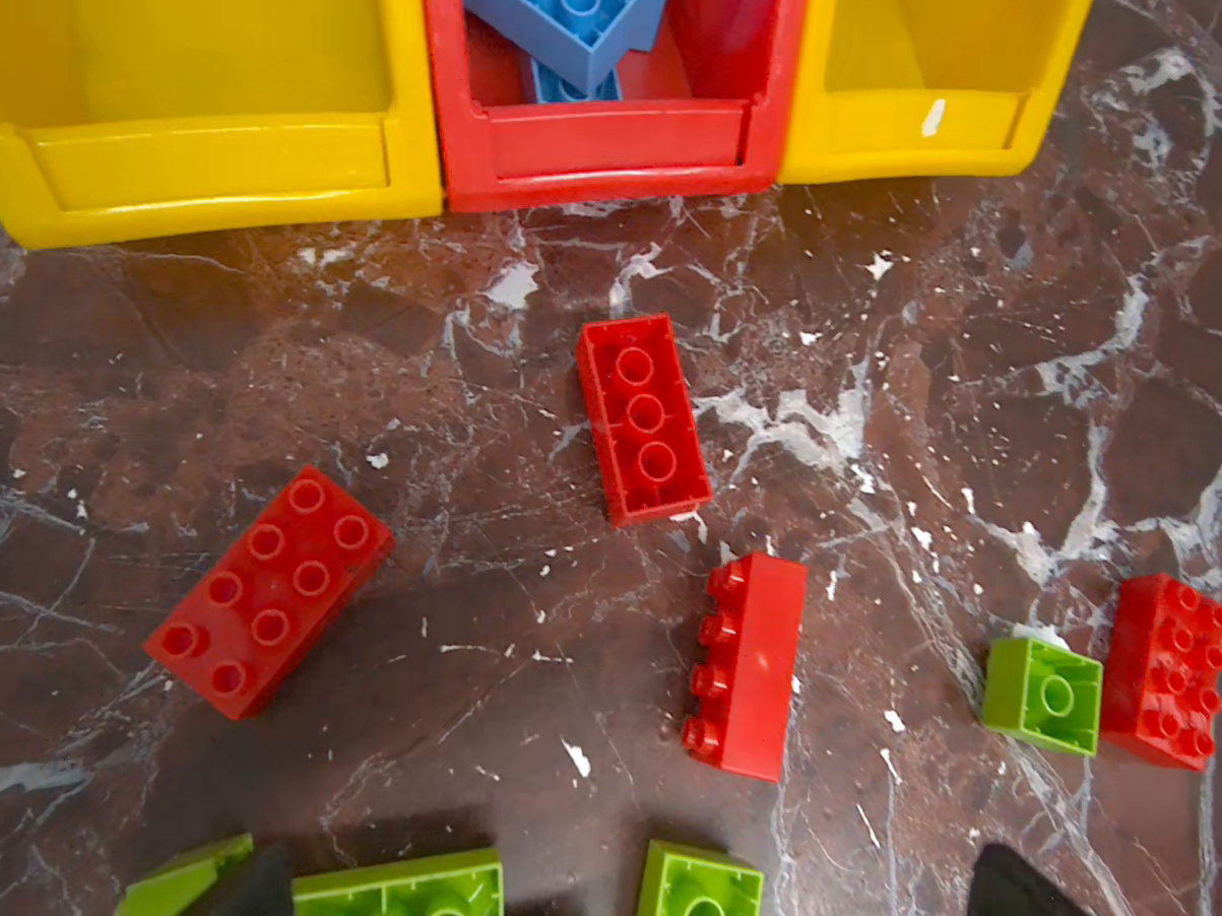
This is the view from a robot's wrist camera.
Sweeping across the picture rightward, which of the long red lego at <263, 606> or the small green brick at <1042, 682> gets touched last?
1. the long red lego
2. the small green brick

2

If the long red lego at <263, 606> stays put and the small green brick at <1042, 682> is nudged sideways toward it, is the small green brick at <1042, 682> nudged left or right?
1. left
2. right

1

